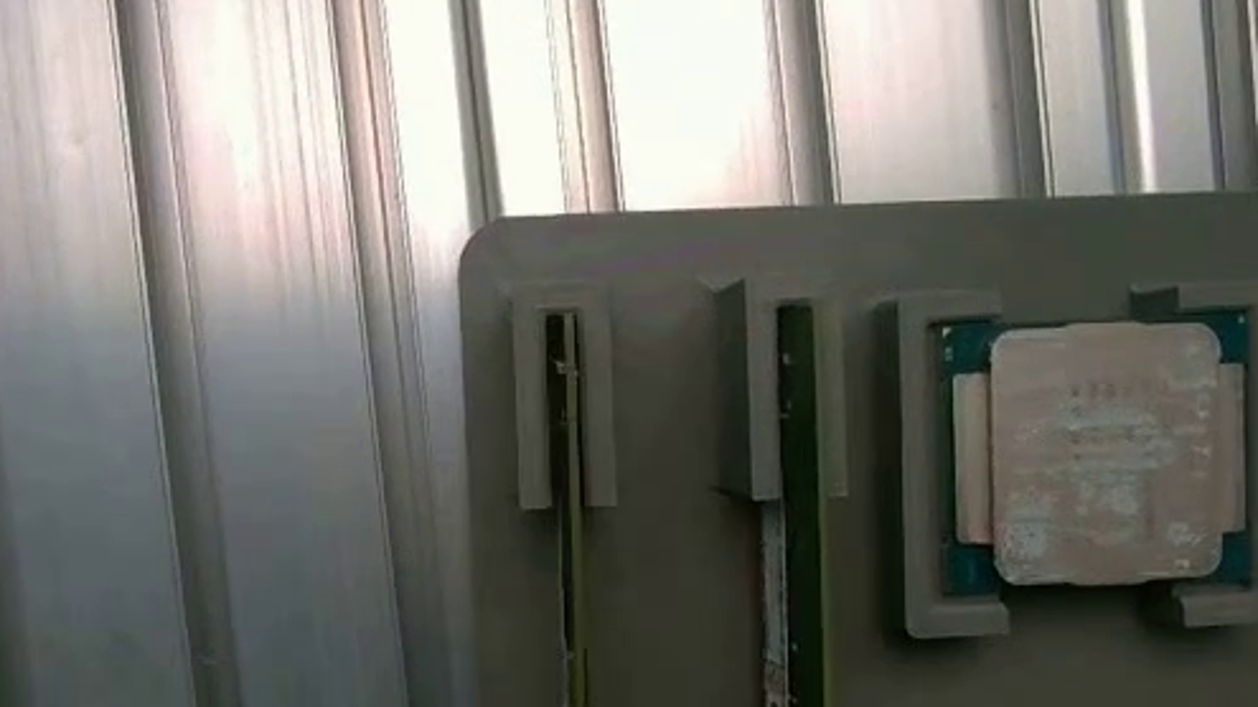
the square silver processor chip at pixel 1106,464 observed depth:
16.4 cm
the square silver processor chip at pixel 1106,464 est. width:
3.8 cm
